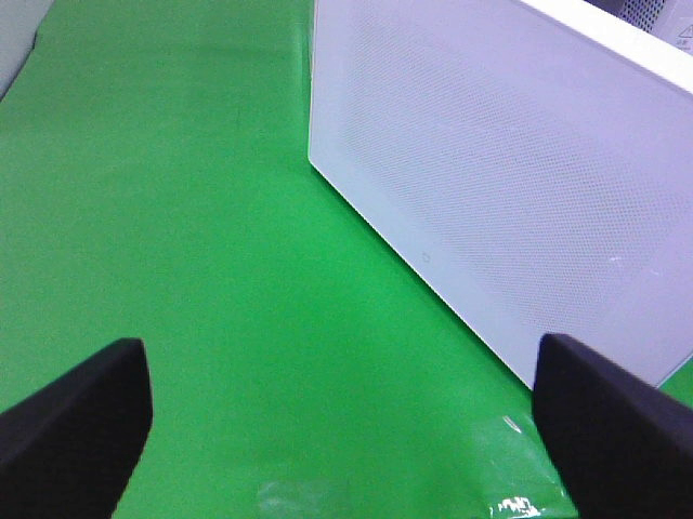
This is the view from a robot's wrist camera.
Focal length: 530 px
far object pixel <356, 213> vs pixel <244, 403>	pixel <356, 213>
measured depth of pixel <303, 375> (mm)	380
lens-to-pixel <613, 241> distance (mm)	283
